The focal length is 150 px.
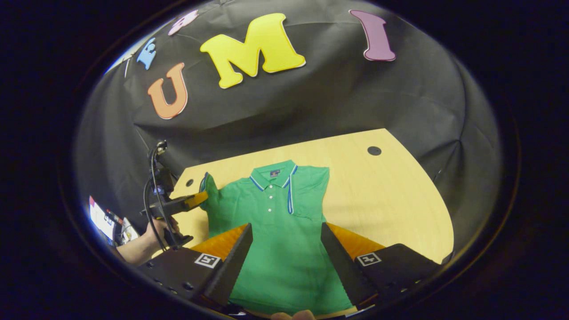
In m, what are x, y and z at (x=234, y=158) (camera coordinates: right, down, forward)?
(-0.238, -0.028, 0.637)

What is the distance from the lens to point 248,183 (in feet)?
1.593

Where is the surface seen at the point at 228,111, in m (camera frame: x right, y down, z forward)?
(-0.234, -0.246, 0.520)

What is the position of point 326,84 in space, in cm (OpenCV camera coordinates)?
(14.4, -31.9, 41.5)

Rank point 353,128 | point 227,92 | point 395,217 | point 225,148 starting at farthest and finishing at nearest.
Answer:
point 225,148, point 353,128, point 227,92, point 395,217

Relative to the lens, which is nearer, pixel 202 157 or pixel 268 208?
pixel 268 208

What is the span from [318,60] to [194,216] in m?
0.763

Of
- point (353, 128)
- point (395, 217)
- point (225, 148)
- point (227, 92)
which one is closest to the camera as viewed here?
point (395, 217)

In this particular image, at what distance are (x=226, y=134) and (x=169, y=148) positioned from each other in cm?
46.3

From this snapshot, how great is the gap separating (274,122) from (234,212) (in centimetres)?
41.2

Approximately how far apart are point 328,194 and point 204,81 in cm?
65.9

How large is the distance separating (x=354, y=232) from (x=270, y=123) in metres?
0.530

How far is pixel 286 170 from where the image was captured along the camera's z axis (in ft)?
1.606

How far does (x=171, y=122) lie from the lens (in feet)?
1.755

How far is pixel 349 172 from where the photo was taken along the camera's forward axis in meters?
0.426

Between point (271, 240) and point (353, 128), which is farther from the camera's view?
point (353, 128)

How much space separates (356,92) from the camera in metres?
0.420

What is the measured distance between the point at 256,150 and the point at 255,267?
565 mm

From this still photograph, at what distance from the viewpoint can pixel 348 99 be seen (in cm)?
45.3

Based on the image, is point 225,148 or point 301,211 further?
point 225,148

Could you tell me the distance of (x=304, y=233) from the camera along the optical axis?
1.028 ft

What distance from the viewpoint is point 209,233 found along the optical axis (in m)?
0.353

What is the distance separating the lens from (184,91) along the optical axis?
1.402ft
